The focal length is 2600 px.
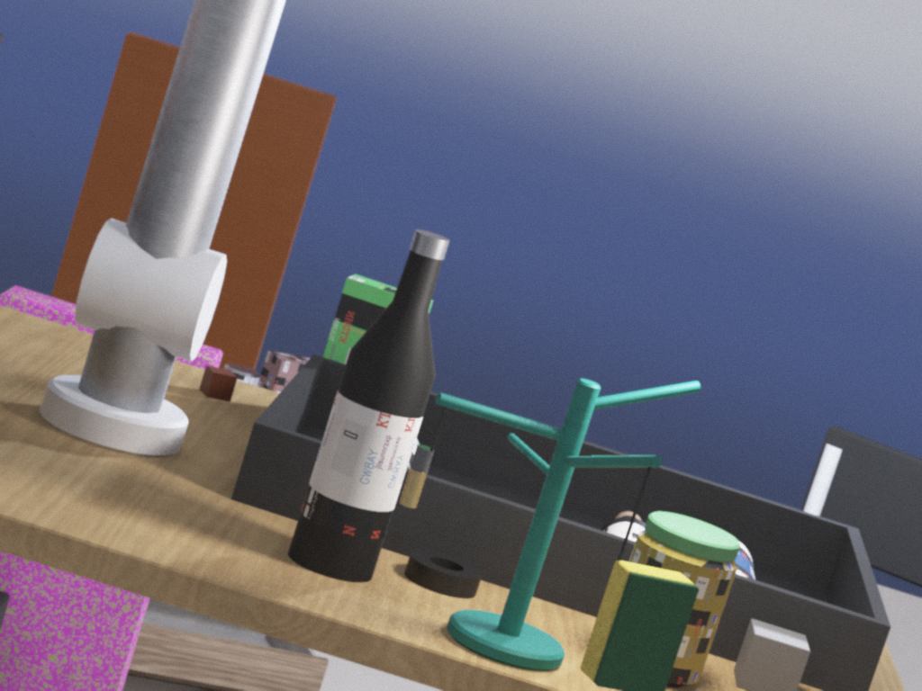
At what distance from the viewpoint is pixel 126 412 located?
240.3cm

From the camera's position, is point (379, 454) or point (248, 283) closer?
point (379, 454)

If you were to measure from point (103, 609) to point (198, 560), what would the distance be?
180.6cm

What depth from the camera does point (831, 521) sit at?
271.2 centimetres

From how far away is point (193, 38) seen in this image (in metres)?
2.385

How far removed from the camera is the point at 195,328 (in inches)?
93.82

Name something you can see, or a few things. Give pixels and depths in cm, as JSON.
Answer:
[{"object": "battery", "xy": [416, 476], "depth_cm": 208.8}, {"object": "sponge", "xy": [638, 628], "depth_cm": 199.0}]

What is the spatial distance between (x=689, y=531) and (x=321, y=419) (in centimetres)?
64.4

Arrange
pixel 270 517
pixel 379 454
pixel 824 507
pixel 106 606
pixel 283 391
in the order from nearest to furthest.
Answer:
pixel 379 454
pixel 270 517
pixel 283 391
pixel 106 606
pixel 824 507

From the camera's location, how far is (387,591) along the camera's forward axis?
2216 mm

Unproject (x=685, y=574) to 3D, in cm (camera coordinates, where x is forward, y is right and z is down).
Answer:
(216.7, 18.8, 19.1)

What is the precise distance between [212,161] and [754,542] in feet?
2.395

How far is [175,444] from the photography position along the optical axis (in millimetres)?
2430

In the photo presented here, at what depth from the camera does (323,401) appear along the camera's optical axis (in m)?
2.728

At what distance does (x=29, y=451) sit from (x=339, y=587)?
0.324 meters

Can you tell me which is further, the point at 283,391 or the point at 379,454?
the point at 283,391

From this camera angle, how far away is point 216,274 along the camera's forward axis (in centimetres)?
240.9

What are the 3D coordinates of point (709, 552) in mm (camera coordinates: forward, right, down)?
(2169, 207, 173)
